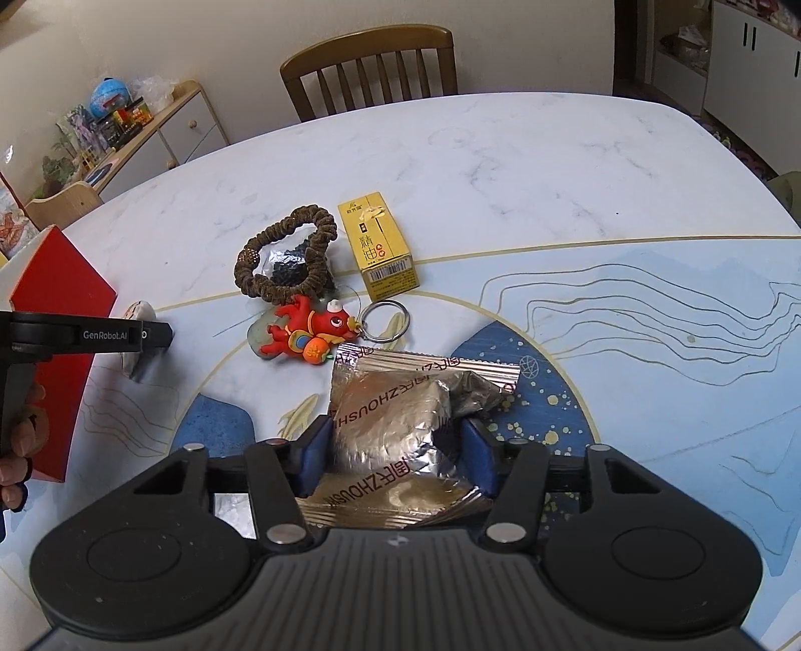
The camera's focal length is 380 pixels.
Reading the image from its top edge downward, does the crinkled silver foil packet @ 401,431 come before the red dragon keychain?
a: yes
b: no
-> b
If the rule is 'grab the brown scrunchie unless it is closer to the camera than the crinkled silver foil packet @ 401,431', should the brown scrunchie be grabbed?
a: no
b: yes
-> b
